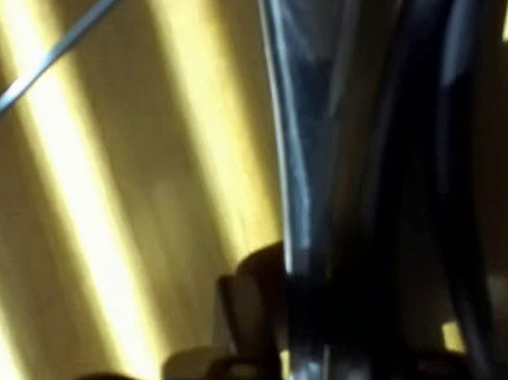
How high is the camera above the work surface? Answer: 0.164 m.
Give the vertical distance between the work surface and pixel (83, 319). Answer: 0.000 m.
